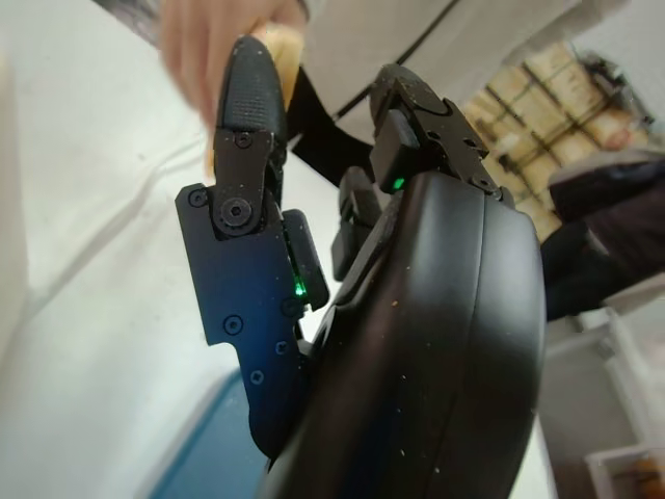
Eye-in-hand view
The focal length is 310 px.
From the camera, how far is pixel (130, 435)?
18.3 centimeters.
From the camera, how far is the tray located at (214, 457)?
20.1 centimeters.
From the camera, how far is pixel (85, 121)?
29.0 centimeters.
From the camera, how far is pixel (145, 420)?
19.1 centimeters.
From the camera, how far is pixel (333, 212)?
44.6 centimeters.
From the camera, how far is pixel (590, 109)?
270.3 centimeters.
